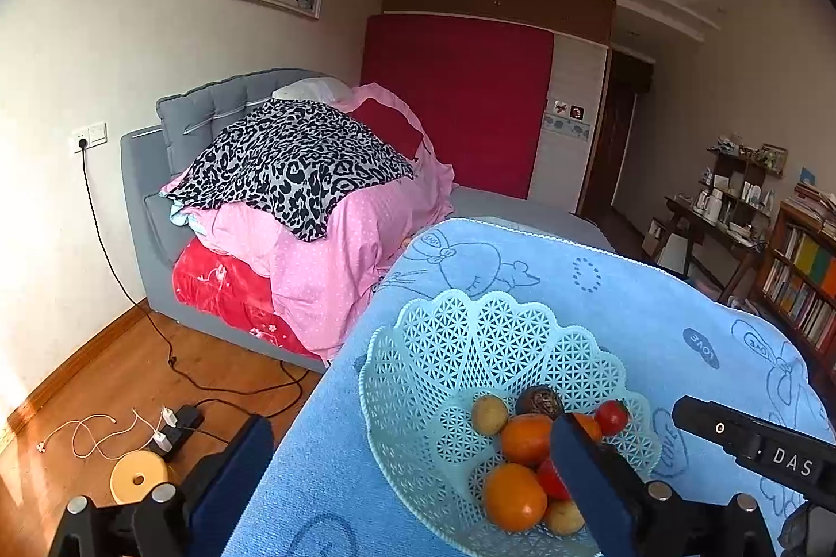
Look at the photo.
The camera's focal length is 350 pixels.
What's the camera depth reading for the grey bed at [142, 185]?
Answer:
1101 mm
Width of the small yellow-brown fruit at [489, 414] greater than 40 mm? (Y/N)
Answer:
N
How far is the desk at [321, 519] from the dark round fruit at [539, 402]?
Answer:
174 mm
